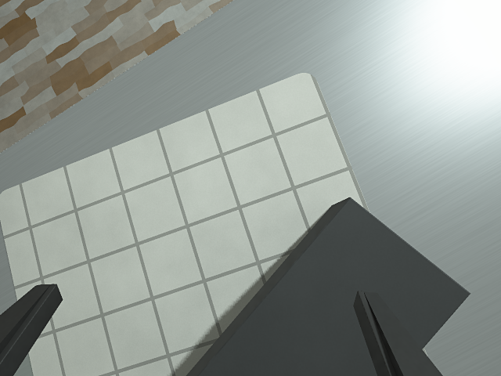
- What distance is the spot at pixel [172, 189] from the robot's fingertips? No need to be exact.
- Around 6 inches
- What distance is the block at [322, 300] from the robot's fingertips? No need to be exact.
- Around 3 inches
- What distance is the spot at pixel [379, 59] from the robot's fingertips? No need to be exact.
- Around 8 inches
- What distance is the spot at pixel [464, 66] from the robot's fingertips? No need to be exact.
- Around 9 inches
